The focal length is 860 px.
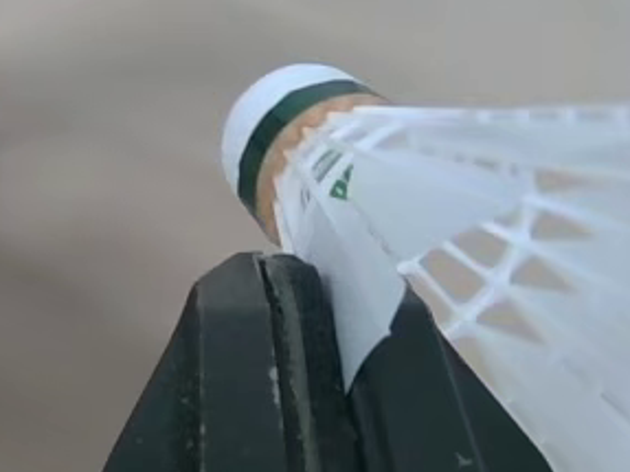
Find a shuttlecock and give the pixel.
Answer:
(543,222)

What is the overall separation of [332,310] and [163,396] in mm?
17

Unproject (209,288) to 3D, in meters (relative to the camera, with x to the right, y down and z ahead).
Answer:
(-0.009, 0.005, 0.076)

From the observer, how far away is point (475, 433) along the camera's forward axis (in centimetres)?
6.6

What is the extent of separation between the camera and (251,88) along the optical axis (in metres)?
0.115

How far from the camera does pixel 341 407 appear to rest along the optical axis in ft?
0.220

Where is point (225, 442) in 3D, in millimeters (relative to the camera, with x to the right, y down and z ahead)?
(-7, 15, 61)

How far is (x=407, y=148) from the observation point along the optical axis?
10.4cm

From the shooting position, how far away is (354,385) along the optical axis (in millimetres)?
68

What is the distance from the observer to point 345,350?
2.80 inches

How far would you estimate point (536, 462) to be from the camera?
0.217 feet

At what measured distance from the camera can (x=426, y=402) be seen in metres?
0.066
